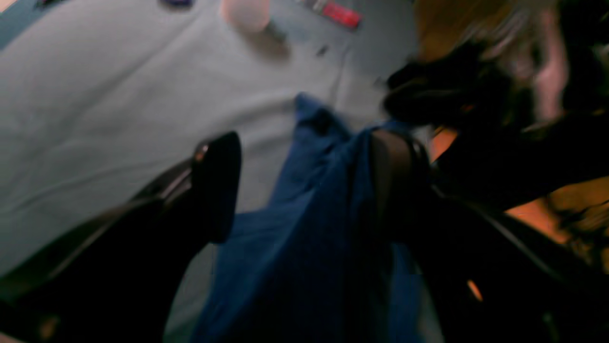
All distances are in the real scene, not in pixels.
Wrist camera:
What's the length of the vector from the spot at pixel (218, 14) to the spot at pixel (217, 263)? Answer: About 39.1 cm apart.
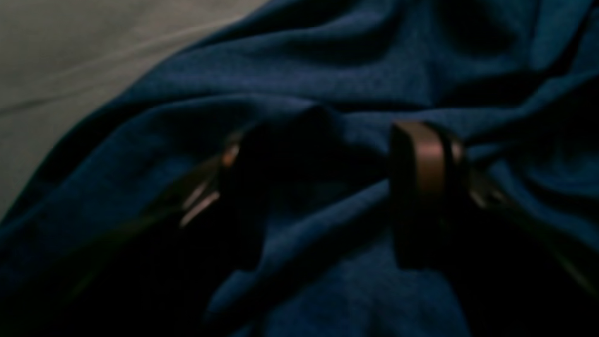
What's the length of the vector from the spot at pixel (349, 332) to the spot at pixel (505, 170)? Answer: About 9.5 cm apart.
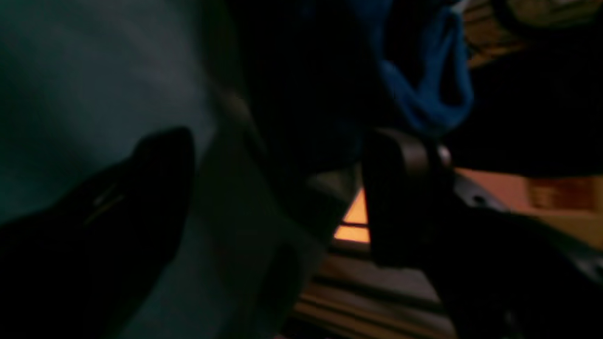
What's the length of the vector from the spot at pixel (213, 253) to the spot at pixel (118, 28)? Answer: About 8.7 cm apart.
